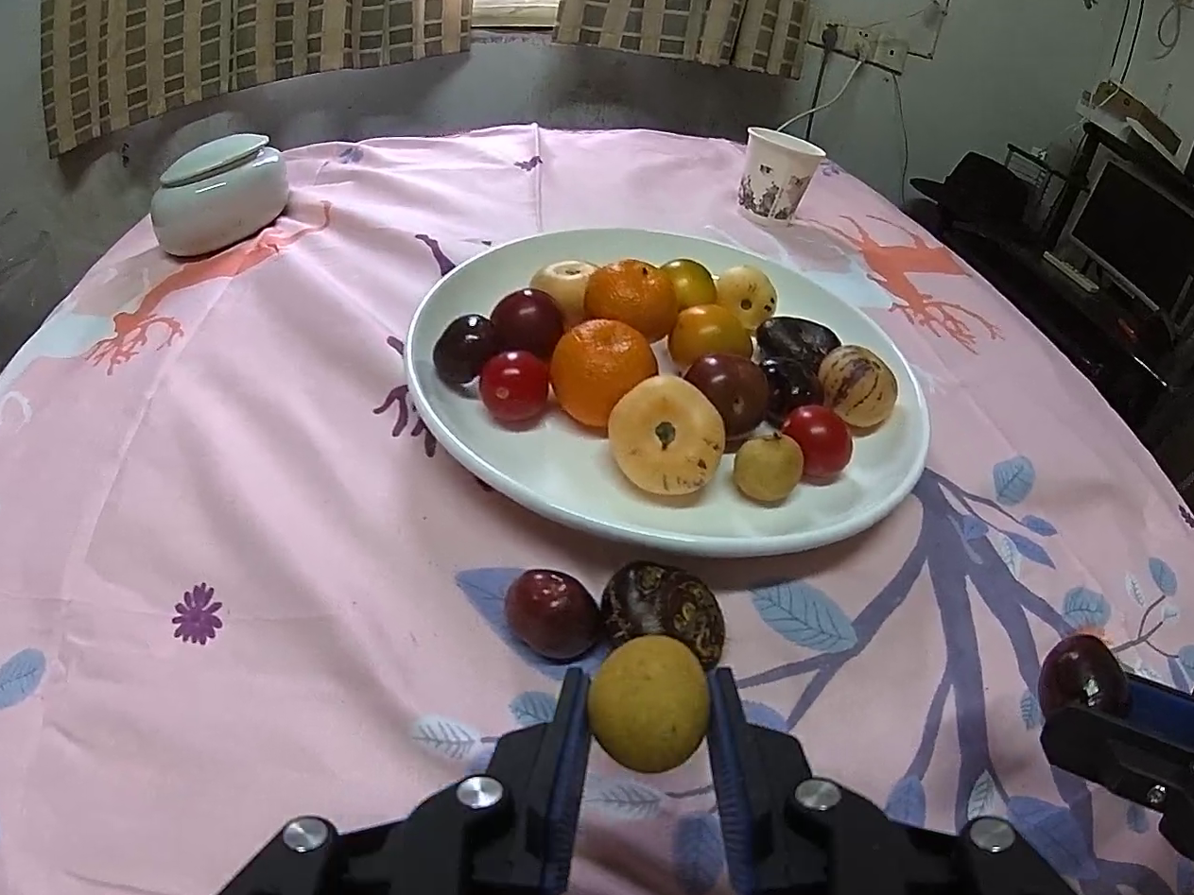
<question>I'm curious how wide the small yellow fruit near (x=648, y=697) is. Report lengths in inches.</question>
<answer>1.0 in</answer>
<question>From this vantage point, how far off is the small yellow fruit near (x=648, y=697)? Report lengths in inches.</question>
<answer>4.3 in</answer>
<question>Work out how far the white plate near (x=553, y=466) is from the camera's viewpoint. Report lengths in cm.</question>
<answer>23.9 cm</answer>
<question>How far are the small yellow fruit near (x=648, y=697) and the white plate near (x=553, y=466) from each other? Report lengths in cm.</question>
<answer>14.8 cm</answer>
